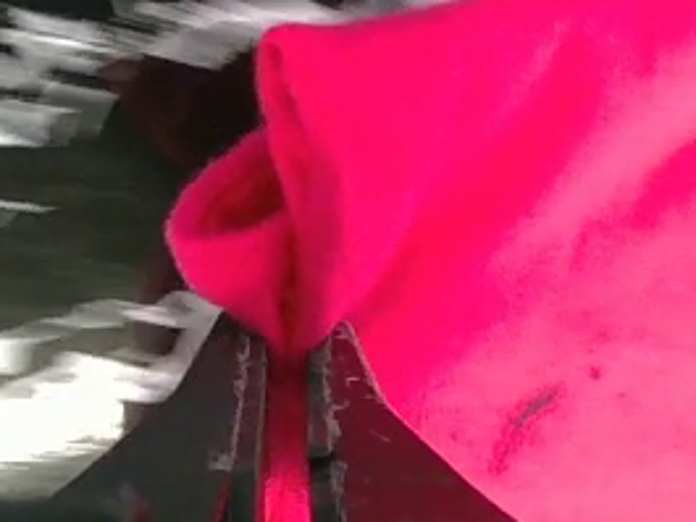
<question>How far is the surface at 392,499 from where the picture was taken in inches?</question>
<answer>Approximately 3.4in.</answer>
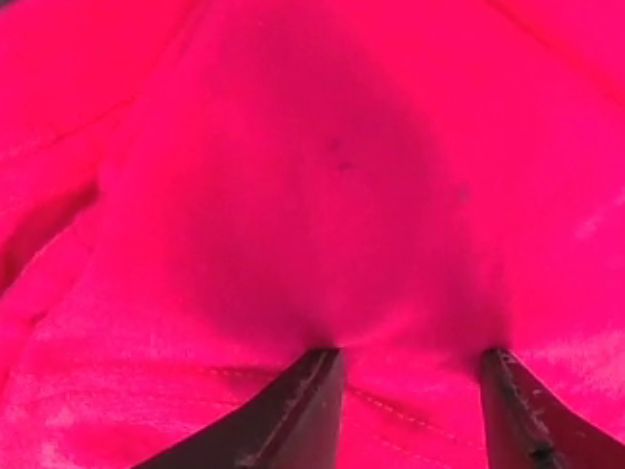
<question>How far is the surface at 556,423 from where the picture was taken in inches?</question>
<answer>Approximately 3.7in.</answer>
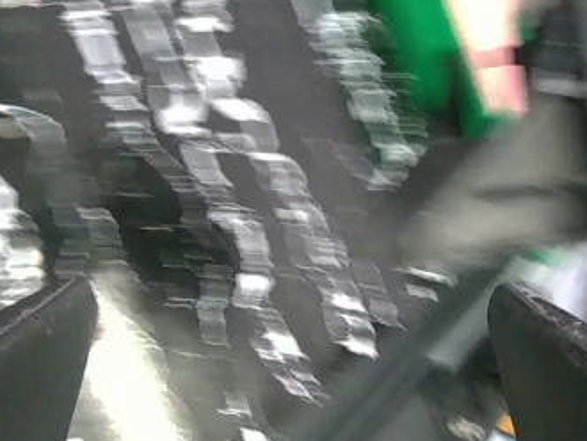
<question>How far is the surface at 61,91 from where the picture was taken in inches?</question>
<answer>Approximately 13.4in.</answer>
